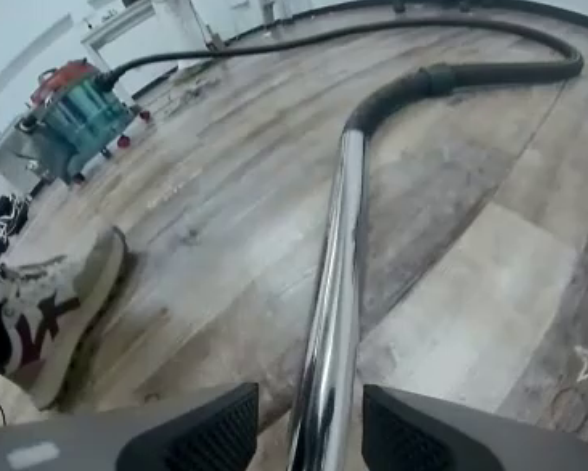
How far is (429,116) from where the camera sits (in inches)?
11.02

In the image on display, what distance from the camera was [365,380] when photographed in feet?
0.44

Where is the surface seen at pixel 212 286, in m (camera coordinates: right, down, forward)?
(-0.083, 0.051, 0.238)

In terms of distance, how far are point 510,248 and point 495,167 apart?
0.319ft

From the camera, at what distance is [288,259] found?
221 millimetres

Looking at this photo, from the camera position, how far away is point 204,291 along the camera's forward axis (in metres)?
0.24

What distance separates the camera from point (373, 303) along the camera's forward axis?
164 mm

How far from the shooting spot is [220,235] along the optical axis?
0.28 metres

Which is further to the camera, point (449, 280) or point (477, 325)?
point (449, 280)

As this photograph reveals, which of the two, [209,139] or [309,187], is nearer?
[309,187]

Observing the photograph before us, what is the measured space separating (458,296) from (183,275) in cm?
27.1

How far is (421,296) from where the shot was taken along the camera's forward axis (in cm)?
15.3

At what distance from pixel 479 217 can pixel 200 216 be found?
12.76 inches

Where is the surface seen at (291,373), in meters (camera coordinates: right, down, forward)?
(-0.003, 0.097, 0.155)

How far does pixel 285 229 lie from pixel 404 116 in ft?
0.74

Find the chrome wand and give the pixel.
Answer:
(328, 270)

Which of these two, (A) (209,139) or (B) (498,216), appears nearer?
(B) (498,216)

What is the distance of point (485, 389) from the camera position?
0.10 metres
